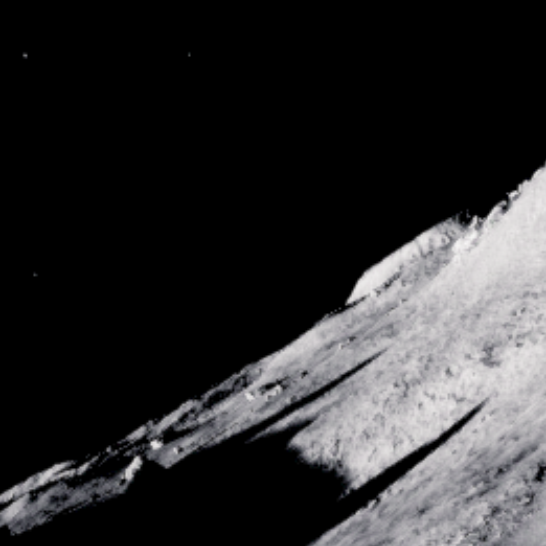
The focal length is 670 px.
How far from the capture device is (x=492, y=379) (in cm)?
3157

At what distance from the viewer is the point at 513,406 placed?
68.6ft

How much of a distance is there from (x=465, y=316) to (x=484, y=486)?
4863 cm

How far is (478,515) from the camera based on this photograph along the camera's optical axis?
647cm

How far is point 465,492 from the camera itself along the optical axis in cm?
881

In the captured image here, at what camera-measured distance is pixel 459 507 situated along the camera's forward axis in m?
7.85

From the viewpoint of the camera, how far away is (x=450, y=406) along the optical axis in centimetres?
3337

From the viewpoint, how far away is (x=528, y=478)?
6743mm

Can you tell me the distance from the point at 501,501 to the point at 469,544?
1144 mm

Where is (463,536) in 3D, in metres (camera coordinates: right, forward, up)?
(1.82, 5.97, -2.52)

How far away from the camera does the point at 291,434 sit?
63.8m

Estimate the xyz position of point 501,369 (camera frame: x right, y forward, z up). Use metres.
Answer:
(11.52, 32.01, -4.91)

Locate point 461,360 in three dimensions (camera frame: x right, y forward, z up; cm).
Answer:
(1198, 4059, -565)

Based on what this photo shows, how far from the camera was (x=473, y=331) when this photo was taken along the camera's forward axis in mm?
45118
